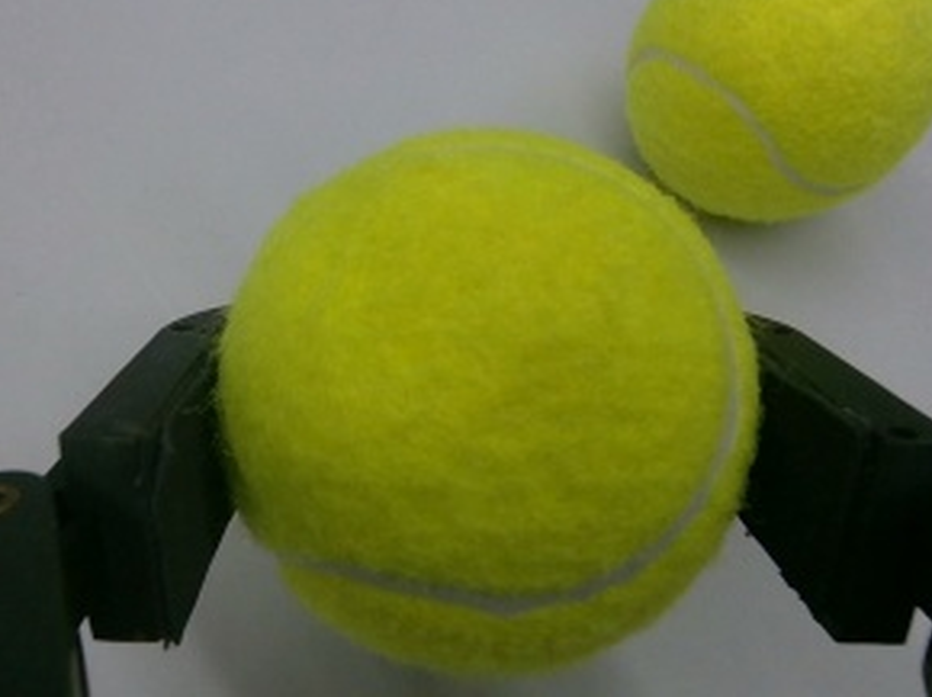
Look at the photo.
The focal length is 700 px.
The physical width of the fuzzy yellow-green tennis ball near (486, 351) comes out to 59 millimetres.
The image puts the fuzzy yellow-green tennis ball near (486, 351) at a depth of 68 millimetres.
